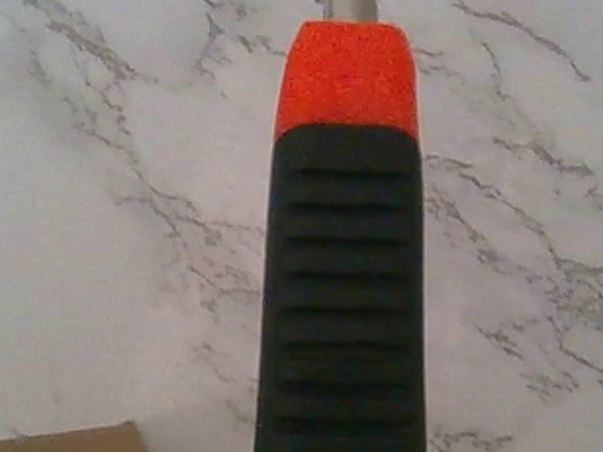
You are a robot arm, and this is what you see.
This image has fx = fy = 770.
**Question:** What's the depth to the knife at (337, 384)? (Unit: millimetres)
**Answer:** 64 mm

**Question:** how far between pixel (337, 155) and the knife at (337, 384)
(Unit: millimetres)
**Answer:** 20 mm

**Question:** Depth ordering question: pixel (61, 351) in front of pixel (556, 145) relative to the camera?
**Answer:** no

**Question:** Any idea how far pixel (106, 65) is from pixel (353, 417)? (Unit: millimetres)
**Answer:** 183 mm

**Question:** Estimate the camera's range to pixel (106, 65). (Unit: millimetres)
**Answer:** 225 mm

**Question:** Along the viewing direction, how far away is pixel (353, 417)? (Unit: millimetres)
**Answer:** 63 mm

